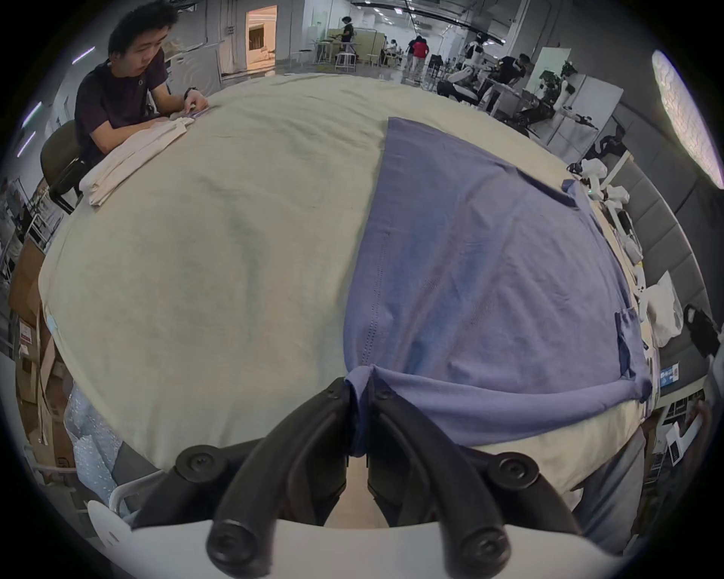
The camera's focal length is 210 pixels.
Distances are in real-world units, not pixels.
> The spot at pixel (314,376) and the spot at pixel (373,399): distance? Roughly is fine.
Just about 2 inches.
> Tell me if the spot at pixel (314,376) is nearer to the camera than 2 inches. Yes or no?
no
> depth of the spot at pixel (373,399)
Roughly is fine.
It's 3 inches away.
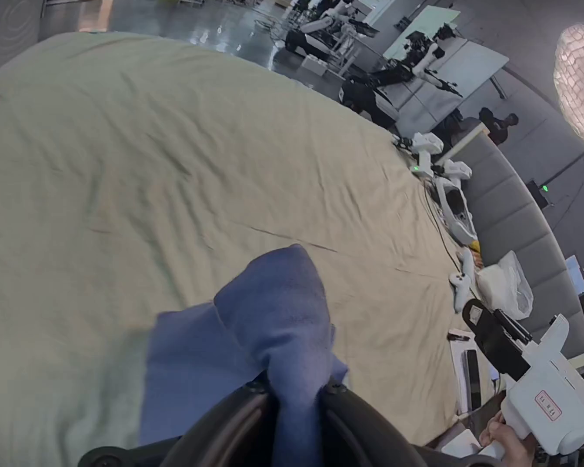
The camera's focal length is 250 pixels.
> The spot at pixel (379,386) and the spot at pixel (231,241): distance? Roughly is fine.
Just about 12 inches.
> Tell me if the spot at pixel (293,440) is nearer to the camera than 5 inches. Yes or no?
yes
> depth of the spot at pixel (406,237)
Roughly is fine.
It's 23 inches away.
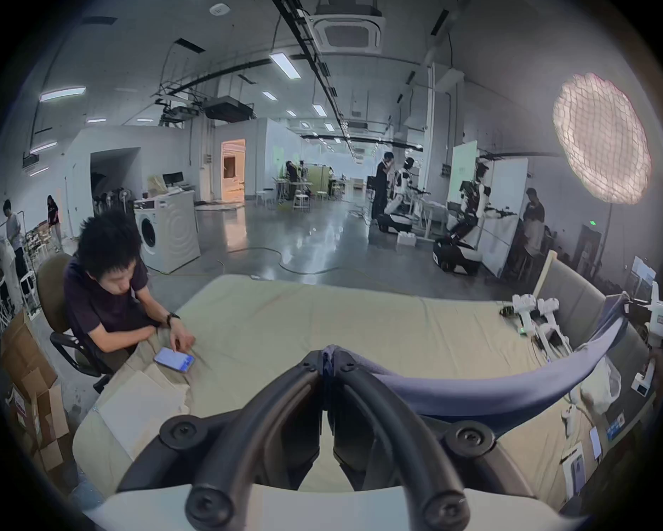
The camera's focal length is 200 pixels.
> The spot at pixel (217,153) and the spot at pixel (282,133): distance? Roughly is fine.
Just about 94 inches.
> Tell me if the spot at pixel (307,124) is nearer to the camera than 400 inches. Yes or no?
yes
> depth of the spot at pixel (269,181)
Roughly is fine.
It's 240 inches away.
